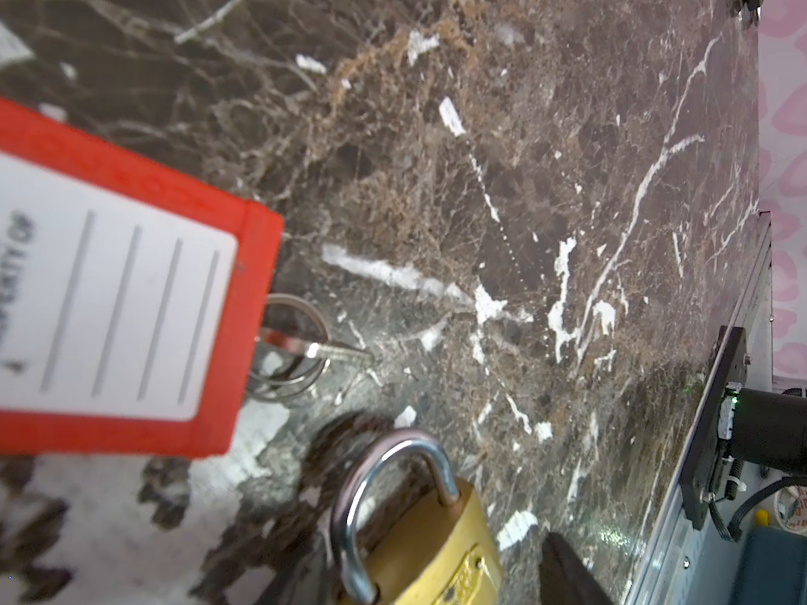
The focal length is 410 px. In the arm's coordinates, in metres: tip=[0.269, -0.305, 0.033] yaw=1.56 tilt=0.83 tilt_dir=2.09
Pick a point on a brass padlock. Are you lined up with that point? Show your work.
Brass padlock: pixel (416, 604)
Where the gripper would land if it went straight down: (363, 514)
Offset right in the picture ≈ 0.005 m
Offset up in the picture ≈ -0.019 m
Picture right, in the arm's axes = (cos(yaw), sin(yaw)) = (cos(1.56), sin(1.56)) = (0.011, 1.000)
Picture up, in the arm's axes = (-sin(yaw), cos(yaw)) = (-1.000, 0.011)
Move = offset right · picture right + offset up · picture up = 0.005 · (0.011, 1.000) + (-0.019) · (-1.000, 0.011) = (0.019, 0.005) m
Target = tip + move = (0.269, -0.305) + (0.019, 0.005) = (0.288, -0.300) m
Distance to move = √(0.019² + 0.005²) = 0.01965 m
Lined up (within 0.02 m)? 0.01965 < 0.02, so yes
